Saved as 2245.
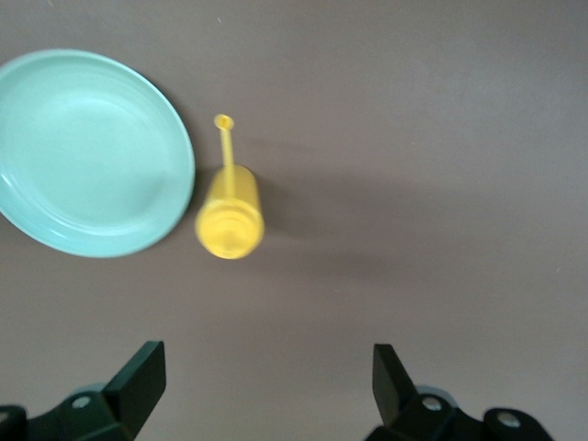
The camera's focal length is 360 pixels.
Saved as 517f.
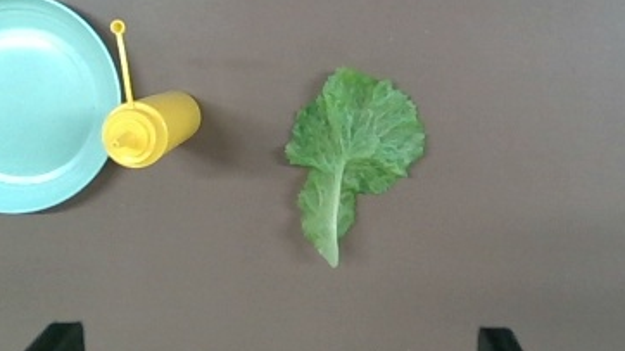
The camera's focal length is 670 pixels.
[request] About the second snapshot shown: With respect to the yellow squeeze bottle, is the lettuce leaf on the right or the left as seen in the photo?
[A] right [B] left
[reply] A
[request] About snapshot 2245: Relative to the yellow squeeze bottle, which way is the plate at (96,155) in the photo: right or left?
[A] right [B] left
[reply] B
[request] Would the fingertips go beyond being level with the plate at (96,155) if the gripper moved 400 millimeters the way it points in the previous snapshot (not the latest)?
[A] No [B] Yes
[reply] B
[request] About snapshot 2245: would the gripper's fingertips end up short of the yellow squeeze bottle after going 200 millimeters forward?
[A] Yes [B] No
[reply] B
